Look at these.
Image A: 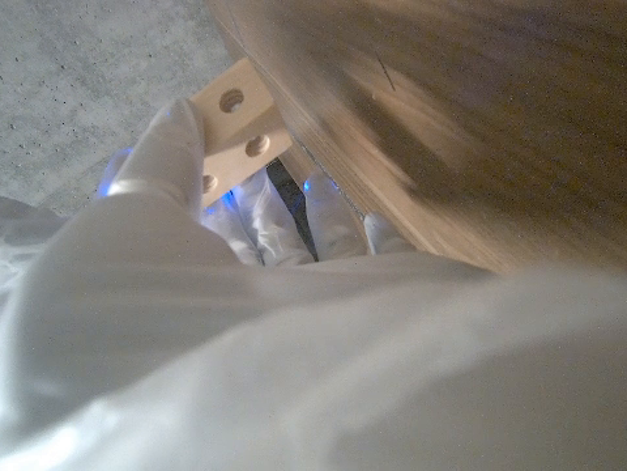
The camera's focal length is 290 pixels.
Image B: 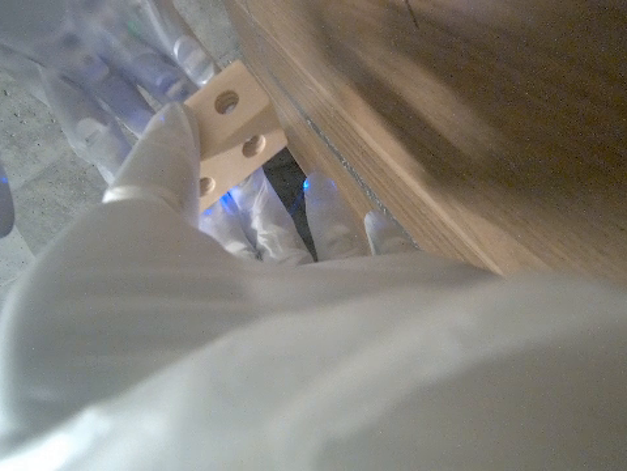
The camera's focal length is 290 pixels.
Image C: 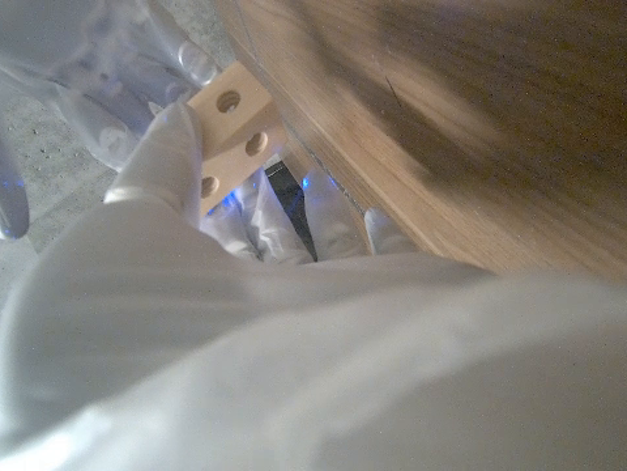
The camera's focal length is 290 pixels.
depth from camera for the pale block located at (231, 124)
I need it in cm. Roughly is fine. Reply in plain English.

Maybe 12cm.

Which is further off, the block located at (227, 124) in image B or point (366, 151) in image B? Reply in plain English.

Point (366, 151) in image B, by depth.

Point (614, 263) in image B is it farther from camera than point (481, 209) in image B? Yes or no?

no

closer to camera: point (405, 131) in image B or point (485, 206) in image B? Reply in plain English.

Point (485, 206) in image B.

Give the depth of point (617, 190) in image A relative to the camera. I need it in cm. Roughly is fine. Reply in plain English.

Maybe 10cm.

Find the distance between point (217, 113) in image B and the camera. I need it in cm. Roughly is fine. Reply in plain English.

Maybe 12cm.

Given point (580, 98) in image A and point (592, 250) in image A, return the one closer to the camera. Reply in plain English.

Point (580, 98) in image A is nearer.

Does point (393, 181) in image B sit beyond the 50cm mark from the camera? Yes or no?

no

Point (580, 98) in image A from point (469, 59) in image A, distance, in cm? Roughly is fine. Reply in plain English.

4cm

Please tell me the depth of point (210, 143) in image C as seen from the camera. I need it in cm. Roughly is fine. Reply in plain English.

It's about 12cm away.

